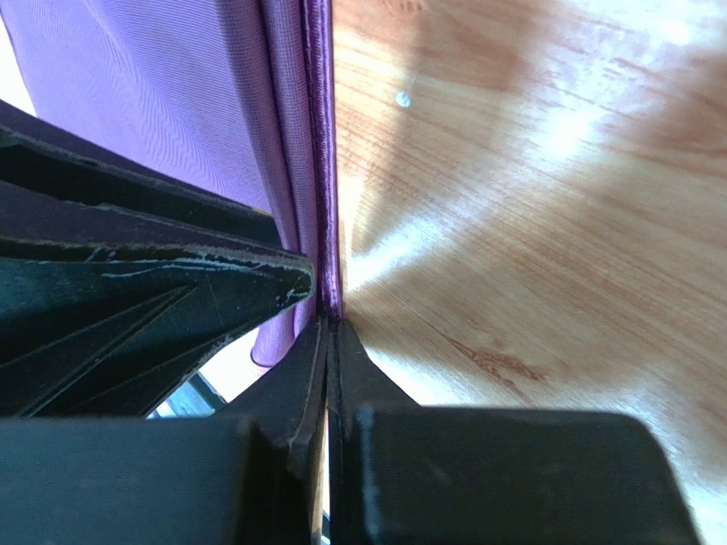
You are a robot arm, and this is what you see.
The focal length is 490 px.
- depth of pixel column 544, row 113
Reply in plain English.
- It's about 7.5 cm away.
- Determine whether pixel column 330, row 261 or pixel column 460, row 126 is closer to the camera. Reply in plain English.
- It looks like pixel column 460, row 126 is nearer.
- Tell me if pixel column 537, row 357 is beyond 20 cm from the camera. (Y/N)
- N
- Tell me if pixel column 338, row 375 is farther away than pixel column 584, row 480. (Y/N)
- Y
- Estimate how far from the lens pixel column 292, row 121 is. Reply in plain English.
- It's about 11.2 cm away.
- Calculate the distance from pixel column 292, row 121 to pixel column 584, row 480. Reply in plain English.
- They're about 9.9 cm apart.
